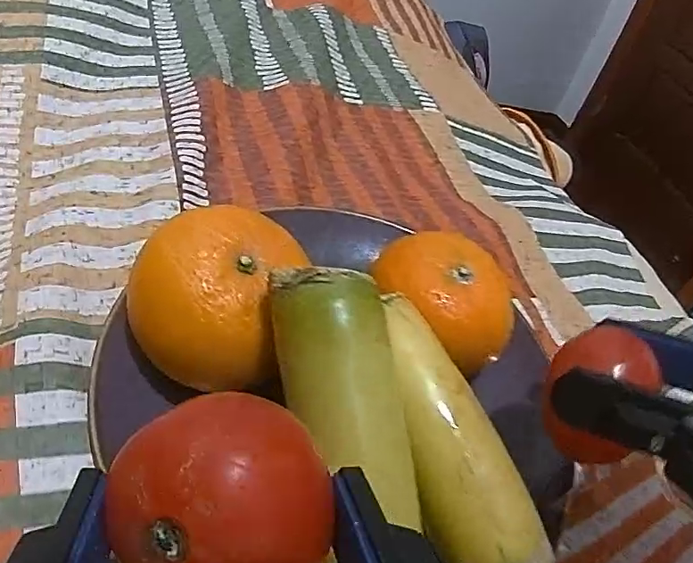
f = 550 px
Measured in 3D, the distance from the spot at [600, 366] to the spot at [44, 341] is 19.4 centimetres.
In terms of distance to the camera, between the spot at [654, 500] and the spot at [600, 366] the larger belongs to the spot at [654, 500].
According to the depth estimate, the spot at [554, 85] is 200.7 centimetres from the camera.
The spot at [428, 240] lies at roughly 21.9 centimetres from the camera.
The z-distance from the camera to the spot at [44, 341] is 17.7 centimetres.
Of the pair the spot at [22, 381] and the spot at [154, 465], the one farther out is the spot at [22, 381].
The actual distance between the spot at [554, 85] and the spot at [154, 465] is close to 226.9 centimetres.
